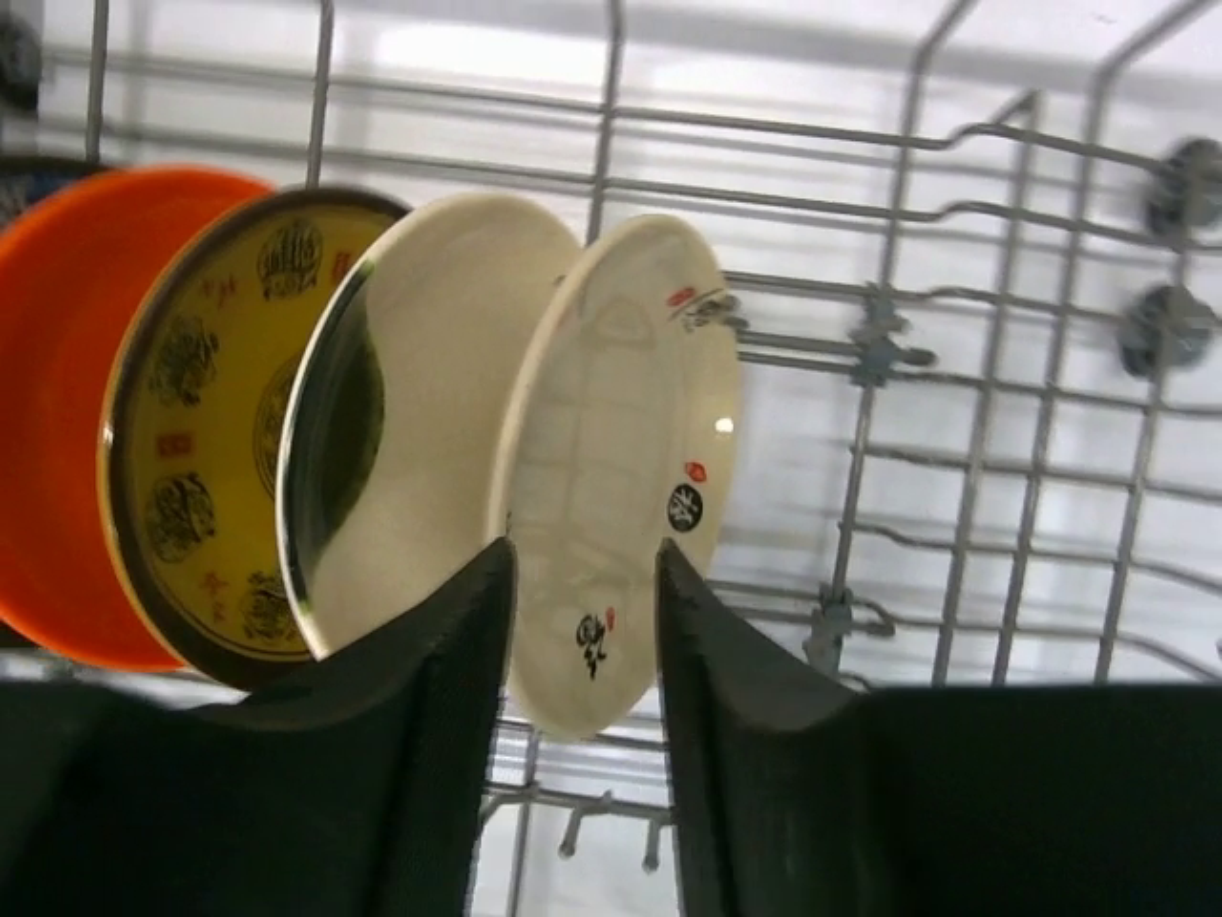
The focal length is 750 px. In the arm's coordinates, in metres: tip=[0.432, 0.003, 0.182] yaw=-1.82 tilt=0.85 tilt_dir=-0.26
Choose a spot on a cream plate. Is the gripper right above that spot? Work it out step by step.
Cream plate: at (625, 396)
Spot straight below the gripper: (588, 513)
Gap right in the picture ~ 0.011 m
Gap up in the picture ~ 0.036 m
Picture right, in the arm's axes = (cos(yaw), sin(yaw)) = (cos(-1.82), sin(-1.82)) = (-0.247, -0.969)
Picture up, in the arm's axes = (-sin(yaw), cos(yaw)) = (0.969, -0.247)
Move = gap right * picture right + gap up * picture up = 0.011 * (-0.247, -0.969) + 0.036 * (0.969, -0.247) = (0.032, -0.020) m
Goal = tip + move = (0.432, 0.003) + (0.032, -0.020) = (0.464, -0.017) m
Length of the move = sqrt(0.032**2 + (-0.020)**2) = 0.038 m
Lined up (within 0.02 m)? 0.038 >= 0.02, so no
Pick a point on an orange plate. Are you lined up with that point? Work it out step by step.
Orange plate: at (86, 253)
Spot straight below the gripper: (588, 513)
Gap right in the picture ~ -0.127 m
Gap up in the picture ~ 0.069 m
Picture right, in the arm's axes = (cos(yaw), sin(yaw)) = (cos(-1.82), sin(-1.82)) = (-0.247, -0.969)
Picture up, in the arm's axes = (-sin(yaw), cos(yaw)) = (0.969, -0.247)
Move = gap right * picture right + gap up * picture up = -0.127 * (-0.247, -0.969) + 0.069 * (0.969, -0.247) = (0.098, 0.106) m
Goal = tip + move = (0.432, 0.003) + (0.098, 0.106) = (0.530, 0.109) m
Length of the move = sqrt(0.098**2 + 0.106**2) = 0.144 m
Lined up (within 0.02 m)? 0.144 >= 0.02, so no
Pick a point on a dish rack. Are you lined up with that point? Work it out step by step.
Dish rack: at (881, 348)
Spot straight below the gripper: (588, 513)
Gap right in the picture ~ 0.109 m
Gap up in the picture ~ 0.058 m
Picture right, in the arm's axes = (cos(yaw), sin(yaw)) = (cos(-1.82), sin(-1.82)) = (-0.247, -0.969)
Picture up, in the arm's axes = (-sin(yaw), cos(yaw)) = (0.969, -0.247)
Move = gap right * picture right + gap up * picture up = 0.109 * (-0.247, -0.969) + 0.058 * (0.969, -0.247) = (0.029, -0.120) m
Goal = tip + move = (0.432, 0.003) + (0.029, -0.120) = (0.461, -0.117) m
Length of the move = sqrt(0.029**2 + (-0.120)**2) = 0.123 m
Lined up (within 0.02 m)? 0.123 >= 0.02, so no
